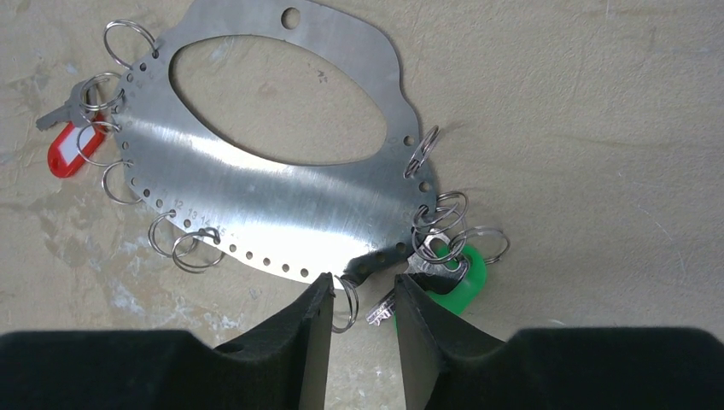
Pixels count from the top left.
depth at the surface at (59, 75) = 20 cm
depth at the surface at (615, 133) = 13 cm
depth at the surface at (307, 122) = 16 cm
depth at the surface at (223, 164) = 18 cm
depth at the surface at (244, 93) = 17 cm
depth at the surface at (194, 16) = 17 cm
